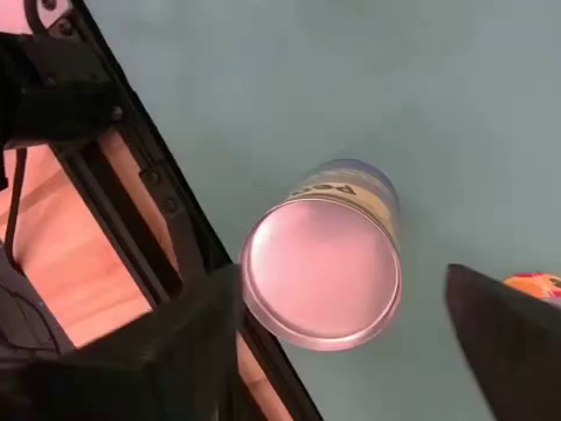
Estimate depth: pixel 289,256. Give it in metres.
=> 0.16 metres.
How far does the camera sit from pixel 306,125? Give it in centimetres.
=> 23 centimetres.
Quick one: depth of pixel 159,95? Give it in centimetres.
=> 25 centimetres.
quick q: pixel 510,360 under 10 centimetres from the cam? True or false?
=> True.
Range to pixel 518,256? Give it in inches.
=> 9 inches.
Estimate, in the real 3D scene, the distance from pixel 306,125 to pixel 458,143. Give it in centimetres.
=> 9 centimetres.
